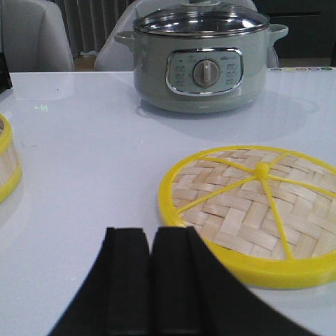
Prompt: How far into the scene is the flat woven lid located at <266, 210>, counting from the camera?
[A] 19.6 centimeters
[B] 57.6 centimeters
[C] 33.6 centimeters
Response: [C]

Prompt: depth from camera for the spot at <19, 267>
[A] 20.9 centimeters
[B] 32.1 centimeters
Response: [B]

Prompt: Which has more distance from the camera: the spot at <114, 96> or the spot at <80, 234>?
[A] the spot at <114, 96>
[B] the spot at <80, 234>
Response: [A]

Prompt: Estimate the distance from the camera to the spot at <276, 190>.
[A] 35.6 centimeters
[B] 23.1 centimeters
Response: [A]

Prompt: What is the distance between the spot at <19, 267> and the flat woven lid located at <266, 210>, measured point to point?
[A] 67.3 centimeters
[B] 23.9 centimeters
[C] 40.1 centimeters
Response: [B]

Prompt: What distance separates the spot at <48, 21> from the camera?
[A] 90.9 centimeters
[B] 284.4 centimeters
[C] 160.8 centimeters
[D] 51.4 centimeters
Response: [A]

